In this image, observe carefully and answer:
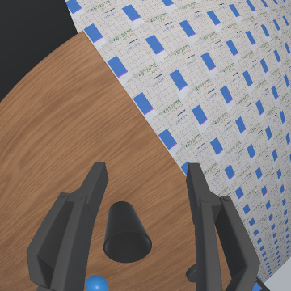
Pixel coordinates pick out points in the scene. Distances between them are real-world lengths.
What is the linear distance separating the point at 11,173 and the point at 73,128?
0.15 m

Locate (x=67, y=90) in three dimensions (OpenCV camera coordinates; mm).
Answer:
(-121, -83, 236)

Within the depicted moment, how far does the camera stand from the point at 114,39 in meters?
0.93

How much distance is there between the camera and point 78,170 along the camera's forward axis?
266 millimetres

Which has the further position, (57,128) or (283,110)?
(283,110)

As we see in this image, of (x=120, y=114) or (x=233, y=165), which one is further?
(x=233, y=165)

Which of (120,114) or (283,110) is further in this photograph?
(283,110)

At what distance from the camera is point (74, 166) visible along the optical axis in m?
0.26

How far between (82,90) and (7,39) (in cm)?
20.6

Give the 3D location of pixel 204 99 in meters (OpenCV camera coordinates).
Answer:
(0.416, -0.331, 1.128)

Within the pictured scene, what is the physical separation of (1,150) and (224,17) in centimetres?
157.9

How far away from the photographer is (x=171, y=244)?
34.0 centimetres

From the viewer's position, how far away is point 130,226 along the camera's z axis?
0.689ft

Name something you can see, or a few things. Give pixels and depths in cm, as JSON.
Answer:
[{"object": "cup", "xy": [125, 241], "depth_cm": 25.3}, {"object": "ball", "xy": [96, 284], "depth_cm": 28.2}]

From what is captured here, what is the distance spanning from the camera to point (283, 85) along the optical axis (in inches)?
49.75

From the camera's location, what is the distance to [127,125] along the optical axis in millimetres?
267

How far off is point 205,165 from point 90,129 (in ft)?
3.74

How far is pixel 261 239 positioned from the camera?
172.8cm
